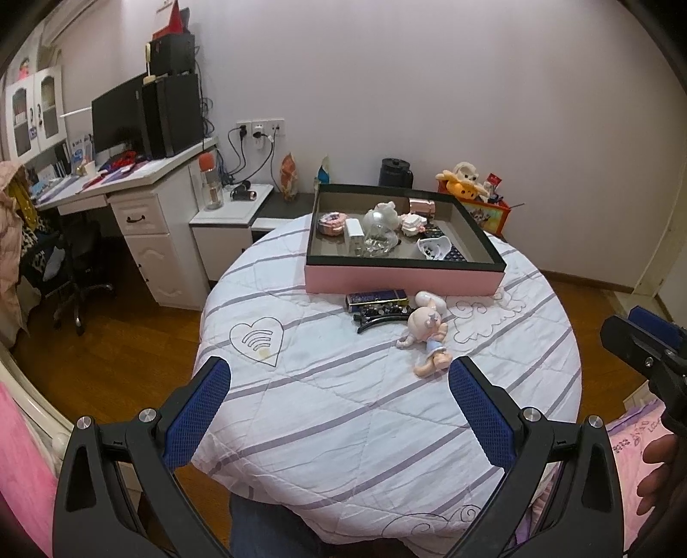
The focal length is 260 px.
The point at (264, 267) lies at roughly 37.7 cm from the camera.
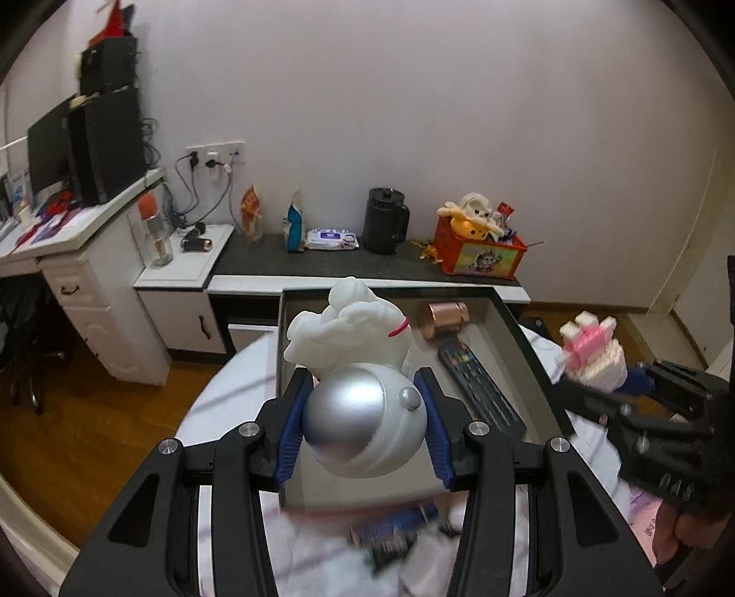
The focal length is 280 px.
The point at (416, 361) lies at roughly 32.8 cm from the camera.
